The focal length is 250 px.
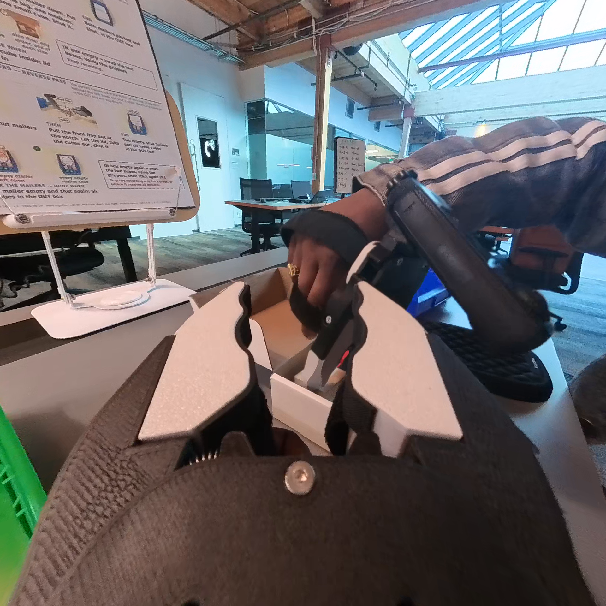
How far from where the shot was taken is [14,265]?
4.586ft

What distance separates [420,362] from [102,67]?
1.938 ft

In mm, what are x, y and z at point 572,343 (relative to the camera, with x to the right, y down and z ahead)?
(1883, 286, 1780)

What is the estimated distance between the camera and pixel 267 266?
72.8 cm

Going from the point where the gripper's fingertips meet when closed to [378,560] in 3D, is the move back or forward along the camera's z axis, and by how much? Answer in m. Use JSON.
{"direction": "back", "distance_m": 0.104}

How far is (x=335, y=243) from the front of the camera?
0.183 metres

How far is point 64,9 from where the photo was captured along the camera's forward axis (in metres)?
0.352

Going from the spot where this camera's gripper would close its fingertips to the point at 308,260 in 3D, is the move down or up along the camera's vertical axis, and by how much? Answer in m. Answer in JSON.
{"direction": "up", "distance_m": 0.024}

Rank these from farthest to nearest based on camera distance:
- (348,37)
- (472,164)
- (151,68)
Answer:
(348,37)
(151,68)
(472,164)

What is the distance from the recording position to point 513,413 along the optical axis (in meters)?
0.271

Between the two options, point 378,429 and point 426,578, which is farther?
point 378,429

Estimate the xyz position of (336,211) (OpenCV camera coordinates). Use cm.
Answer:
(2.8, -7.5, 20.9)

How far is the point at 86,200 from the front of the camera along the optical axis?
1.229 feet

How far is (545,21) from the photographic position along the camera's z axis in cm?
398.6

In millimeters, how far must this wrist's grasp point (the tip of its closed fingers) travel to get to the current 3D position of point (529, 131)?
266

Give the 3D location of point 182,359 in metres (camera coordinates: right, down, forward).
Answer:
(-0.038, 0.018, 0.081)

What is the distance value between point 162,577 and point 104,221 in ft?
1.570

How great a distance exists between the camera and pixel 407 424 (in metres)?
0.062

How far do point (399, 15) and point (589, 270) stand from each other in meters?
4.253

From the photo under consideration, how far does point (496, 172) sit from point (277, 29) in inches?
238.16

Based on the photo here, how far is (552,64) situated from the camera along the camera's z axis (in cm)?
463.2

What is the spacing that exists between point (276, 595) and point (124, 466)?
0.040 m

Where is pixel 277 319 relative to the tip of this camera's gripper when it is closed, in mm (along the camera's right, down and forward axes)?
(-32, 32, 191)

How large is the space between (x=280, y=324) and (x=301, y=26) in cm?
577.4

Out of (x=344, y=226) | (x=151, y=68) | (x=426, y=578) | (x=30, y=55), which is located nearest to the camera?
(x=426, y=578)

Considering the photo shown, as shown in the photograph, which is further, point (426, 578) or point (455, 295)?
point (455, 295)

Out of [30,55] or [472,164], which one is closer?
[472,164]
